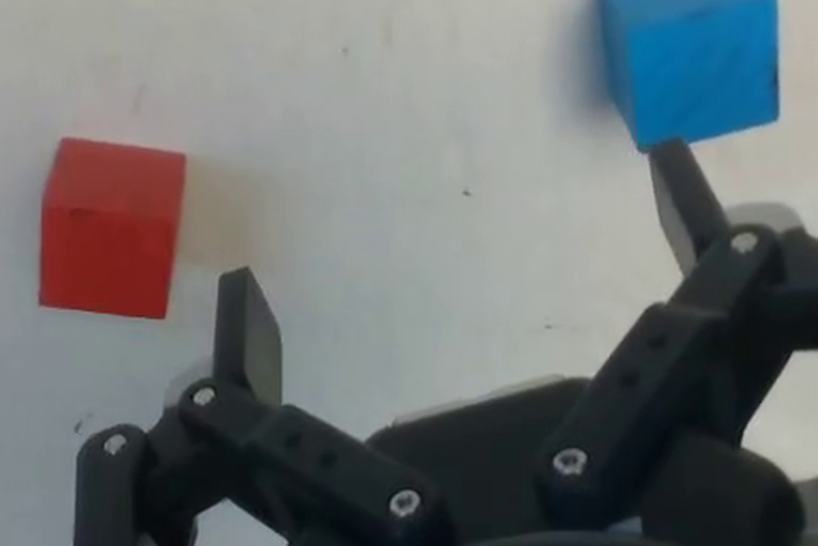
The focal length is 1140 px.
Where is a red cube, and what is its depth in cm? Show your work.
Position in the image: (113, 227)
Endpoints: (99, 311), (119, 145)
Size in the image = sqrt((119 - 99)**2 + (311 - 145)**2) = 167 px
Actual size ~ 6.7 cm
Depth = focal length * actual size / size in the image = 1140 * 6.7 / 167 = 45.7 cm
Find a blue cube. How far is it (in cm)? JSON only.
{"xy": [687, 45], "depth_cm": 38.4}
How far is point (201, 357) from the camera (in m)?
0.528
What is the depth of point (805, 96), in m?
0.452
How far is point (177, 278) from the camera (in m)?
0.500
